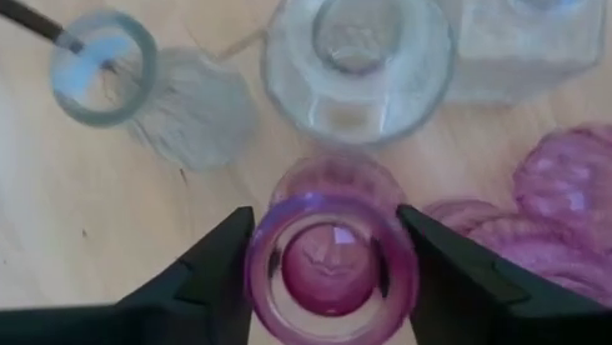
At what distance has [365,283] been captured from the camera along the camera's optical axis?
8.3 centimetres

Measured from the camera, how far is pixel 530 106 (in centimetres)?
25.8

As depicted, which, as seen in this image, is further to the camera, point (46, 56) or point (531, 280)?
point (46, 56)

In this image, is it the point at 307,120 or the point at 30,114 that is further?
the point at 30,114

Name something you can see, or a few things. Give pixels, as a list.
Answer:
- smaller clear vase (106,85)
- round clear vase (357,53)
- square clear vase (527,13)

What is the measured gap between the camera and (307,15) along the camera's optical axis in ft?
0.436

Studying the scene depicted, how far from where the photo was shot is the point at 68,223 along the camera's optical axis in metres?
0.287

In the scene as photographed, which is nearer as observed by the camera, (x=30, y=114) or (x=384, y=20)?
(x=384, y=20)

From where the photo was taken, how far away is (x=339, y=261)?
8.3 centimetres

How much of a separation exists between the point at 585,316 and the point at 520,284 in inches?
0.78

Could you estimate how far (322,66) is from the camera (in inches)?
5.13

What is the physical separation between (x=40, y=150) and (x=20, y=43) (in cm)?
8.7

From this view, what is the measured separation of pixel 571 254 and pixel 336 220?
8.0 cm

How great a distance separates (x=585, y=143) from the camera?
0.169 m

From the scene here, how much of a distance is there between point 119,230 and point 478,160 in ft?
0.811

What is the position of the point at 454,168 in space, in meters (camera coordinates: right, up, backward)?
(0.093, 0.003, -0.261)

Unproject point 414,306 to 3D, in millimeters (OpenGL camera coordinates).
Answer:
(23, -29, -91)

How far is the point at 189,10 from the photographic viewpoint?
28.3 centimetres
